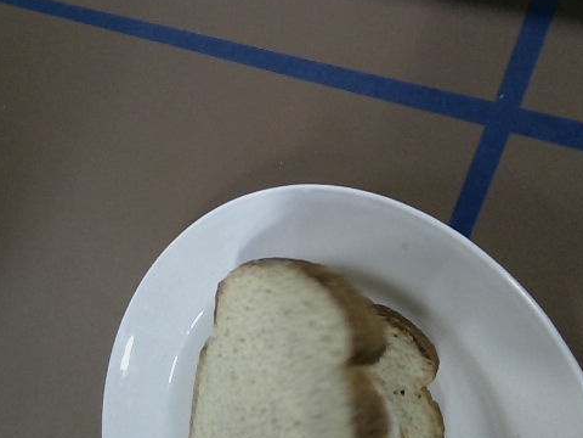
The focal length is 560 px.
I'd like the distance from the camera to the spot at 401,129. Use a full sentence.
In camera coordinates, the spot at 401,129 has a depth of 0.249 meters.

I'd like the distance from the camera to the spot at 518,93. Use a full sentence.
In camera coordinates, the spot at 518,93 has a depth of 0.226 meters.

I'd like the distance from the camera to the spot at 17,144. Use a full sentence.
In camera coordinates, the spot at 17,144 has a depth of 0.392 meters.

I'd like the distance from the camera to the spot at 522,174. Use a full sentence.
In camera coordinates, the spot at 522,174 has a depth of 0.223 meters.

I'd like the distance from the camera to the spot at 292,77. Use a full sentence.
In camera coordinates, the spot at 292,77 has a depth of 0.280 meters.

I'd like the distance from the camera to the spot at 265,224. Use a full sentence.
In camera coordinates, the spot at 265,224 has a depth of 0.248 meters.

